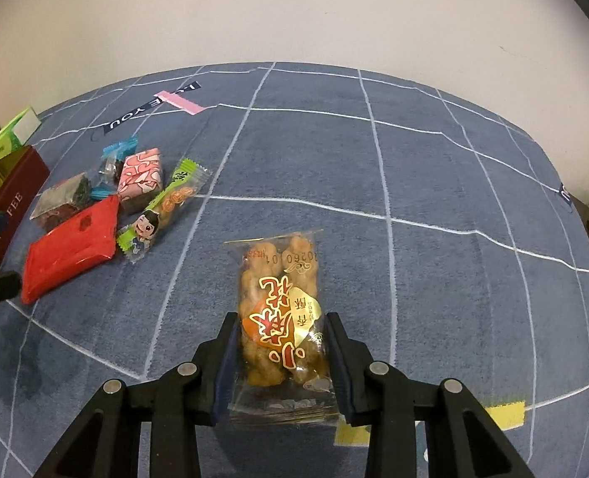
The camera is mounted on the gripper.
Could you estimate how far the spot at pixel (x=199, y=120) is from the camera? 23 cm.
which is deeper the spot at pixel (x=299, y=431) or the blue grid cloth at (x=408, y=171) The blue grid cloth at (x=408, y=171).
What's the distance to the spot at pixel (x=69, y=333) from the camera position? 11 cm.
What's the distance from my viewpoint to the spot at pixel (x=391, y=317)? 13 cm.
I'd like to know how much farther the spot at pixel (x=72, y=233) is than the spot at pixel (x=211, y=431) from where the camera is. 5 cm.
